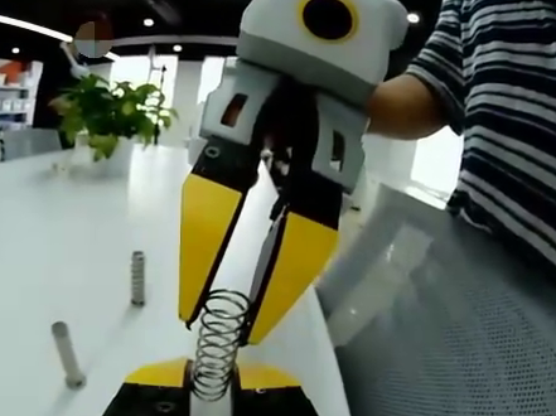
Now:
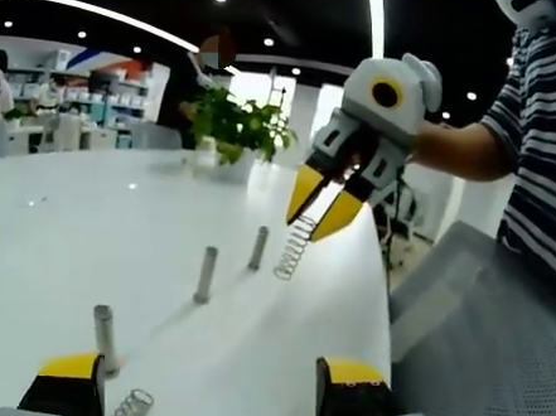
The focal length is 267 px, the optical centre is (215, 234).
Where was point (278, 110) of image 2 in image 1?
[153, 88]
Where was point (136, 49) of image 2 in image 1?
[15, 50]
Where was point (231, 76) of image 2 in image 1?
[111, 62]
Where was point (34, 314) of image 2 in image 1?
out of view
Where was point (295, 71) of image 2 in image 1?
[176, 48]
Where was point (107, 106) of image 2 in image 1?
out of view
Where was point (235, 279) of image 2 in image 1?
[118, 326]
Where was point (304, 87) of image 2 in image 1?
[186, 63]
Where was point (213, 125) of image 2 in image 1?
[84, 117]
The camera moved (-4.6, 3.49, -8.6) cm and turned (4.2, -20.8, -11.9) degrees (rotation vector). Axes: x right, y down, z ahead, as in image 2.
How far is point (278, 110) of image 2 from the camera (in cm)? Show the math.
Same point in image 1: (153, 88)
Lens distortion: too large to triangulate
Estimated depth ≈ 82.7 cm
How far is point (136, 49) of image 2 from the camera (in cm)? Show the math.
Same point in image 1: (15, 50)
Lens distortion: too large to triangulate
Estimated depth ≈ 436.1 cm
